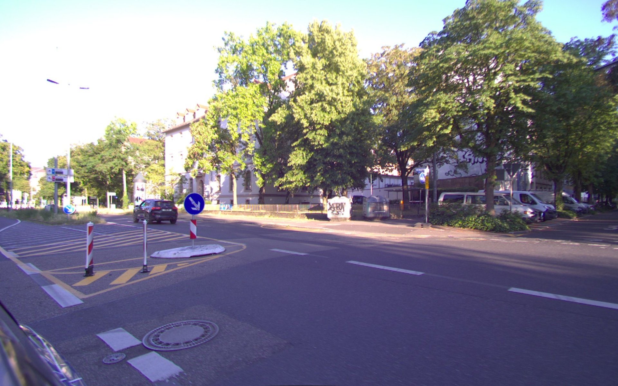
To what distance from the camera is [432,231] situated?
16.2 metres

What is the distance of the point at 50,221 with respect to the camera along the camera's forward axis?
22.8 m

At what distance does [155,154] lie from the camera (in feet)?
189

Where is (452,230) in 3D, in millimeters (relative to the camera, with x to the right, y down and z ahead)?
(7679, 1926, 16676)

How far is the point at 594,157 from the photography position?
3519cm

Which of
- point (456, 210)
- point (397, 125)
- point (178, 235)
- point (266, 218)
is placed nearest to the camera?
point (178, 235)

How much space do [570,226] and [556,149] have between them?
10009 millimetres

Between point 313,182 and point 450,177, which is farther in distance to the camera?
point 450,177

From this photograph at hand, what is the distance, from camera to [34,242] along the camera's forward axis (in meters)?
13.4

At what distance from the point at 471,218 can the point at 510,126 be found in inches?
204

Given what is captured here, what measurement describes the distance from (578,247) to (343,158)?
15.5m

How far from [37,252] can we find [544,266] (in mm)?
14744

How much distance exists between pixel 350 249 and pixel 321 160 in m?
14.0

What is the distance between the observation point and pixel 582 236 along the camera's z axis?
14.3 m

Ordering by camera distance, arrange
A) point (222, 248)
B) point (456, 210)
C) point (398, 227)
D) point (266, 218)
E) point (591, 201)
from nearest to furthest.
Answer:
point (222, 248) < point (456, 210) < point (398, 227) < point (266, 218) < point (591, 201)

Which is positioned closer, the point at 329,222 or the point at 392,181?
the point at 329,222

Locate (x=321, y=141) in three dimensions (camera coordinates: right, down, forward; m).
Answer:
(1.27, -3.67, 24.04)

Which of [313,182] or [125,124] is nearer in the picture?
[313,182]

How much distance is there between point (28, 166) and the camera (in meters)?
47.6

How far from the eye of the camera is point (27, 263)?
8.46m

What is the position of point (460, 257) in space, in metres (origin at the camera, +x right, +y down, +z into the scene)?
(4.27, 1.74, 8.77)

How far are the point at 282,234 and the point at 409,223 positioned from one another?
9356mm

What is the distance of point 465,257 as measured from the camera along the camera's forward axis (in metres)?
8.67
